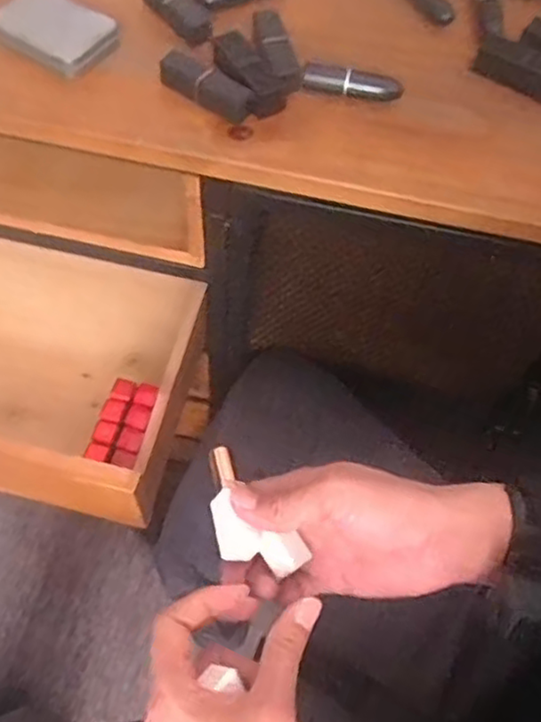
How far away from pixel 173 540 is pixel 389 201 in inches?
26.05

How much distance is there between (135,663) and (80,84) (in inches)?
35.19

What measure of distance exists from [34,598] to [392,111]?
949 millimetres

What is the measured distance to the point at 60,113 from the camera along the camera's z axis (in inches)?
19.60

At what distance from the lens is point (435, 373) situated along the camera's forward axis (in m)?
0.76

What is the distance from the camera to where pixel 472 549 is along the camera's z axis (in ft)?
1.29

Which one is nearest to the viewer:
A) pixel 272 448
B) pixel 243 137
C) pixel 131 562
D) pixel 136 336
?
pixel 243 137

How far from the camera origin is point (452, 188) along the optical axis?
0.49m

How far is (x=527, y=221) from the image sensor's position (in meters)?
0.48

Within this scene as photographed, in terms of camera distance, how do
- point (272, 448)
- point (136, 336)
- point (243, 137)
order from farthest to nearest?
point (272, 448) > point (136, 336) > point (243, 137)

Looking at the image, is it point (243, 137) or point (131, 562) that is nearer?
point (243, 137)

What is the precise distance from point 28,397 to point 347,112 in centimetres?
42.9

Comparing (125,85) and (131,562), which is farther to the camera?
(131,562)

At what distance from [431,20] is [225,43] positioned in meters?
0.18

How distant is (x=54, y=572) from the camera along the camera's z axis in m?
1.12

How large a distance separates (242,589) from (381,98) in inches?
14.58

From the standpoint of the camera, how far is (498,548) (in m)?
0.39

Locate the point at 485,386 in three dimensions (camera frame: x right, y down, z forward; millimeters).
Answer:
(234, 27, 756)

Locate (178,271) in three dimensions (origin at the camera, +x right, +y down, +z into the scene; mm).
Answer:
(-92, -89, 664)

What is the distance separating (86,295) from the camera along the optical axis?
0.75 metres

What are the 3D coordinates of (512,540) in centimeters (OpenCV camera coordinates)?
(13.7, 10.1, 39.3)

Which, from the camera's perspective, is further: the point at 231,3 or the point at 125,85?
the point at 231,3

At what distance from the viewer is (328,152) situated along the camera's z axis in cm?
49.4
